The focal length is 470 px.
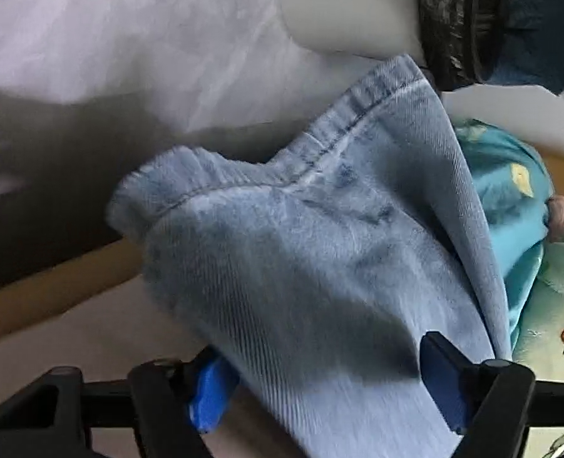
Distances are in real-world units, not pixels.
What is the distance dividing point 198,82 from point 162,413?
49.5 cm

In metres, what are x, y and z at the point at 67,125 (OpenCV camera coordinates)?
(-0.204, -0.096, 0.399)

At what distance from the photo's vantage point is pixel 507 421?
0.07 meters

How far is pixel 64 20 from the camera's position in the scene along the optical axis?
0.36 metres

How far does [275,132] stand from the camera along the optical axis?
2.239 feet

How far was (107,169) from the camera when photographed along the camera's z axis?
1.501 ft

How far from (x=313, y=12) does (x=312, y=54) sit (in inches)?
5.00

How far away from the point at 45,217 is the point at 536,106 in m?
1.00

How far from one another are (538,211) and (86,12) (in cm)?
51.7

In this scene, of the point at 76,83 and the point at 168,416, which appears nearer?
the point at 168,416

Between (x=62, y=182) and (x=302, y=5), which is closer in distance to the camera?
(x=62, y=182)

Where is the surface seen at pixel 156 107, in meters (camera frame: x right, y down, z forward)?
(-0.139, -0.131, 0.484)

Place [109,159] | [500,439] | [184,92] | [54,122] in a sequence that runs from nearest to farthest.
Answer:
[500,439] < [54,122] < [109,159] < [184,92]

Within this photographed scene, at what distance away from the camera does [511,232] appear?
379mm

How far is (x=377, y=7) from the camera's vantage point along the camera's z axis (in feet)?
1.64

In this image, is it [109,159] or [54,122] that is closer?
[54,122]

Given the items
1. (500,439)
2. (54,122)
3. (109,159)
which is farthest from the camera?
(109,159)

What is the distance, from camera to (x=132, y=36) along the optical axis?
424mm

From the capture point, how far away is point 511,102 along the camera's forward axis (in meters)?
0.96

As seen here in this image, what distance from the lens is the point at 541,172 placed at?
675 millimetres

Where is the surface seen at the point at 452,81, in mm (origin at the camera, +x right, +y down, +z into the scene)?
(207, -185, 529)

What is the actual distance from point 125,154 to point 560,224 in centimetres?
63.0

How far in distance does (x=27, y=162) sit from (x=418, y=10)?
430 mm
